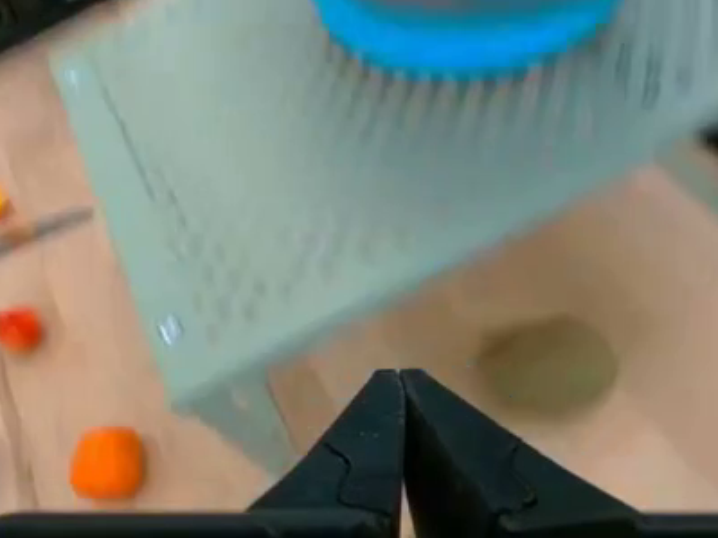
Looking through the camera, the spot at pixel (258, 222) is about 23.2 cm away.
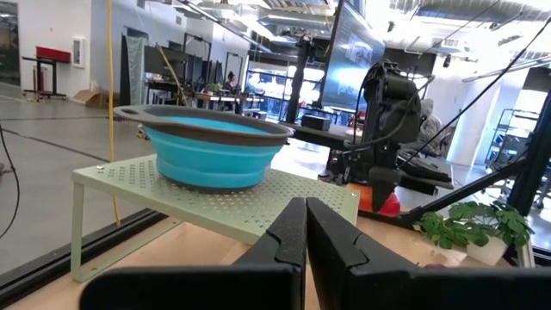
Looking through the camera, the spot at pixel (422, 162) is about 116.9 cm away.
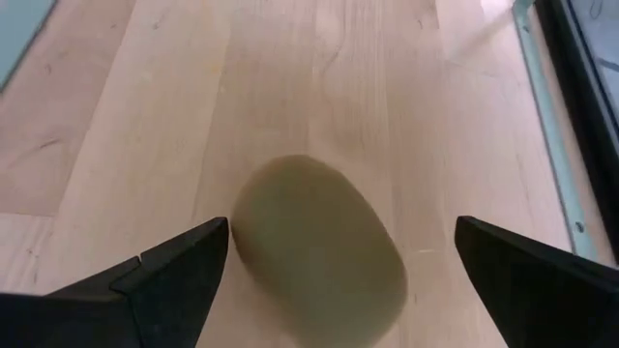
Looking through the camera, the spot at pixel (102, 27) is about 14.9 cm away.
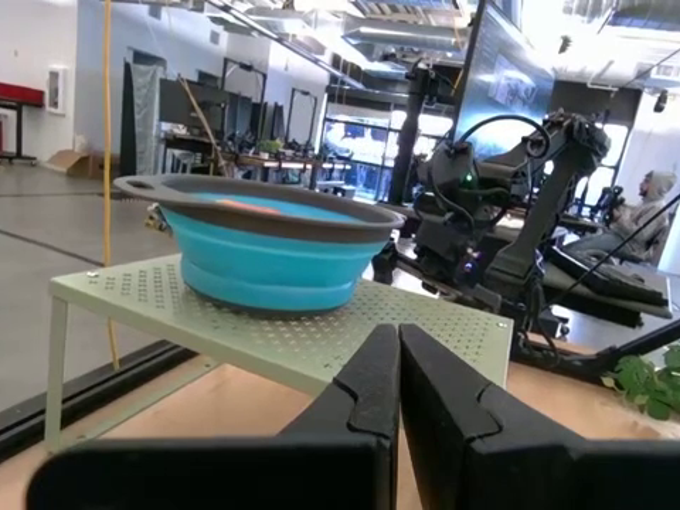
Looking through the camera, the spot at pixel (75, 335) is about 232.2 cm away.
